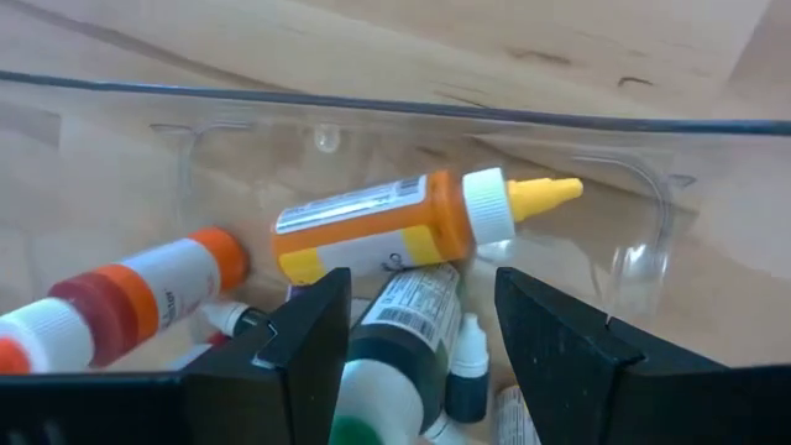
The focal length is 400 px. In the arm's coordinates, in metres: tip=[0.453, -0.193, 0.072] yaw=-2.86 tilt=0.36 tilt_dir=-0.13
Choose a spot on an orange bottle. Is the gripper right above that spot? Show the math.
Orange bottle: pixel (383, 229)
Going straight down, the gripper lands at: (458, 251)
Gap right in the image ≈ -0.027 m
Gap up in the image ≈ 0.007 m
Image right, in the arm's axes = (cos(yaw), sin(yaw)) = (cos(-2.86), sin(-2.86)) = (-0.961, -0.278)
Image up, in the arm's axes = (-sin(yaw), cos(yaw)) = (0.278, -0.961)
Move = gap right × image right + gap up × image up = -0.027 × (-0.961, -0.278) + 0.007 × (0.278, -0.961) = (0.028, 0.001) m
New position = tip + move = (0.453, -0.193) + (0.028, 0.001) = (0.481, -0.192) m
Distance to move = √(0.028² + 0.001²) = 0.028 m
Lined up (within 0.02 m)? 0.028 ≥ 0.02, so no
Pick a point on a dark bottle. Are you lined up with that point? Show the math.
Dark bottle: pixel (402, 334)
Going straight down, the gripper lands at: (458, 251)
Gap right in the image ≈ -0.010 m
Gap up in the image ≈ -0.018 m
Image right, in the arm's axes = (cos(yaw), sin(yaw)) = (cos(-2.86), sin(-2.86)) = (-0.961, -0.278)
Image up, in the arm's axes = (-sin(yaw), cos(yaw)) = (0.278, -0.961)
Move = gap right × image right + gap up × image up = -0.010 × (-0.961, -0.278) + (-0.018) × (0.278, -0.961) = (0.005, 0.020) m
New position = tip + move = (0.453, -0.193) + (0.005, 0.020) = (0.458, -0.173) m
Distance to move = √(0.005² + 0.020²) = 0.021 m
Lined up (within 0.02 m)? 0.021 ≥ 0.02, so no
